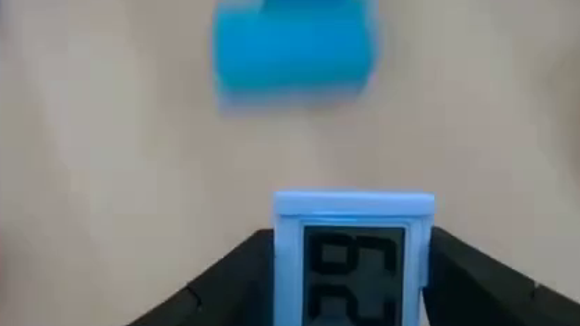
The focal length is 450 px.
Depth to point (308, 160), please. Answer in inches.
7.5 inches

How far back from the lens is point (459, 106) (inches)?
7.8 inches

Which of the two, point (3, 6) or point (323, 199), is further from the camera?
Point (3, 6)

Tell me the distance between the camera and point (67, 35). Answer in inches.
8.0 inches

which of point (104, 246) and point (354, 219) does the camera see from farther away
Point (104, 246)

